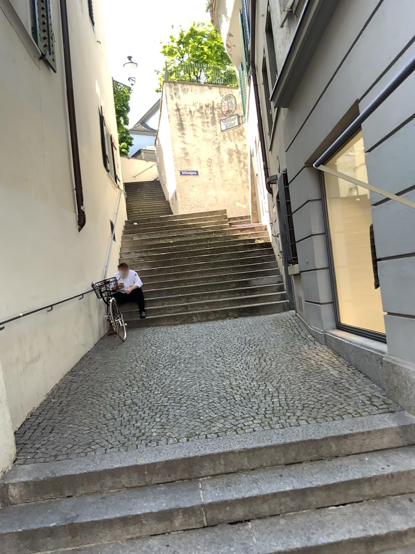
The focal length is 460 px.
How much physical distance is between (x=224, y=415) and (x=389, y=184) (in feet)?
6.64

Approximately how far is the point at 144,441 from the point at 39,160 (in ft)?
10.8

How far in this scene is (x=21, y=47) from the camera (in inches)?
180

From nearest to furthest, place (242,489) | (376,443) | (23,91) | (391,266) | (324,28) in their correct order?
(242,489)
(376,443)
(391,266)
(324,28)
(23,91)

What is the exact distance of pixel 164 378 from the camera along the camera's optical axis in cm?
466

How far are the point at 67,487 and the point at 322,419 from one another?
1713 mm

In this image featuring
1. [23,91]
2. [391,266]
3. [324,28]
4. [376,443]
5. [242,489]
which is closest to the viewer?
[242,489]

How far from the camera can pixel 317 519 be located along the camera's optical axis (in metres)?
2.50

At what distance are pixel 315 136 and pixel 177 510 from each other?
11.7 ft

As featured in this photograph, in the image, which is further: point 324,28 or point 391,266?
point 324,28

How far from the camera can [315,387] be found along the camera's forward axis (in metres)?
3.91

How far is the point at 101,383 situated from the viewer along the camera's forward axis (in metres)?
4.72

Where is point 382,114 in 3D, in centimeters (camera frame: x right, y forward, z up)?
(114, 301, 105)

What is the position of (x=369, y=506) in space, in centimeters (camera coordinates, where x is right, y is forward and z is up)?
(90, 257, -129)

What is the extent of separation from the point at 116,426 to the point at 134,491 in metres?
0.77

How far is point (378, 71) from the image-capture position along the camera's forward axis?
299 cm

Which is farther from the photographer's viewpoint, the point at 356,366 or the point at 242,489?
the point at 356,366

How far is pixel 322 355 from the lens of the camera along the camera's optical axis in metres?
5.00

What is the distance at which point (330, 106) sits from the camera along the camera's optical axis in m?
4.04

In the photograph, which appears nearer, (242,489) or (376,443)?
(242,489)

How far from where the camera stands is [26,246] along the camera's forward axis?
172 inches

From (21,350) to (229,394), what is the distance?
5.87 feet

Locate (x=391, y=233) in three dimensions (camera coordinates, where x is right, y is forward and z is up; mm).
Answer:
(1270, 3201, 289)
